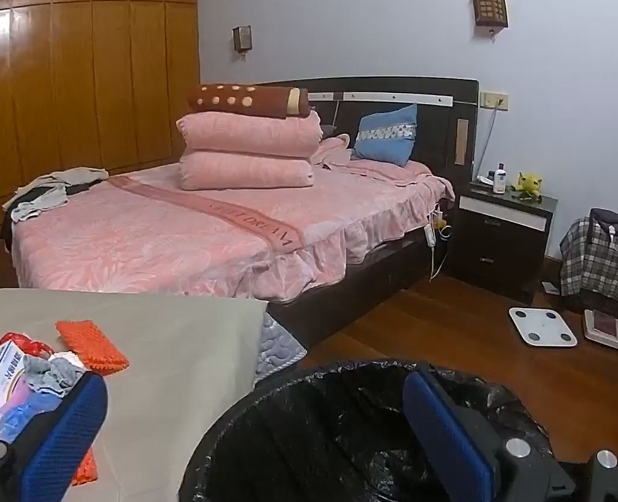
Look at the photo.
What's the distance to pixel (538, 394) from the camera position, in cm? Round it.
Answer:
approx. 100 centimeters
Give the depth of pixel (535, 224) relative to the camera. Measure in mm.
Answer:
approx. 1440 millimeters
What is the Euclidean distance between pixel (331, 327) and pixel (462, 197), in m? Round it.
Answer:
approx. 0.94 meters
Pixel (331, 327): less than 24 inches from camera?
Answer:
no
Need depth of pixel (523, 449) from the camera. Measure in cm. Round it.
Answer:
approx. 7 centimeters
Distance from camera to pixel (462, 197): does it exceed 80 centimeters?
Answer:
yes
